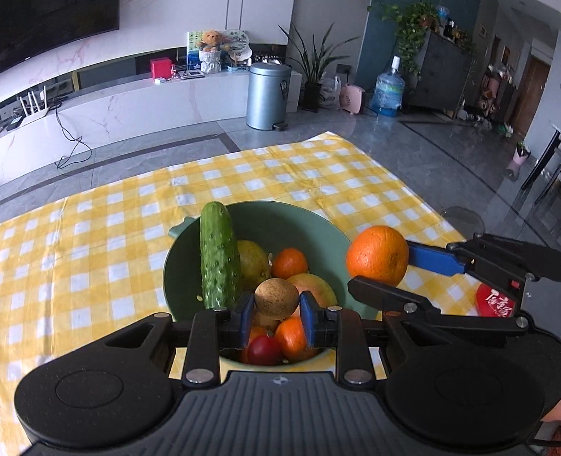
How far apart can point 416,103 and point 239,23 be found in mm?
1924

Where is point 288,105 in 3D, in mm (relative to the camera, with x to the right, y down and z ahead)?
(57, -881, 1798)

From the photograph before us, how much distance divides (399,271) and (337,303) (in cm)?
13.8

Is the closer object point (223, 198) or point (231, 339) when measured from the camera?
point (231, 339)

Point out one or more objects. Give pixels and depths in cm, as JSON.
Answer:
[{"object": "red tomato", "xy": [264, 350], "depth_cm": 20.5}, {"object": "yellow-green fruit", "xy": [255, 260], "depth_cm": 27.9}, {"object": "metal bin", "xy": [270, 96], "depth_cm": 143.0}, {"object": "green bowl", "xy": [279, 218], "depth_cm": 32.5}, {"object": "red cup", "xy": [495, 303], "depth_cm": 28.6}, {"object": "cucumber", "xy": [219, 258], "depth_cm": 23.7}]

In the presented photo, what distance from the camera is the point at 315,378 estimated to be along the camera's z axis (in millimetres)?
59

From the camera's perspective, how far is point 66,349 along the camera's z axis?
0.217 m

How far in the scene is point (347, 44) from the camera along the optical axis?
6.221ft

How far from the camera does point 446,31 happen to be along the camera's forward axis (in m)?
2.009

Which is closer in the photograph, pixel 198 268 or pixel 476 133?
pixel 198 268

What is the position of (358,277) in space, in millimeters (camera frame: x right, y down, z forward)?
(46, 30, 155)

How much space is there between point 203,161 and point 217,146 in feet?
3.079

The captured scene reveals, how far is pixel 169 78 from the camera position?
1351 millimetres

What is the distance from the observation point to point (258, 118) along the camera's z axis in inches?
60.61

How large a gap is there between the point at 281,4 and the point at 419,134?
5.077 ft

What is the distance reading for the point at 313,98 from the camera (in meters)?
1.879

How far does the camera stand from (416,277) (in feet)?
1.174

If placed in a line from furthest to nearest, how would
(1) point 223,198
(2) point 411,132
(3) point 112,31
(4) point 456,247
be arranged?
1. (2) point 411,132
2. (3) point 112,31
3. (1) point 223,198
4. (4) point 456,247
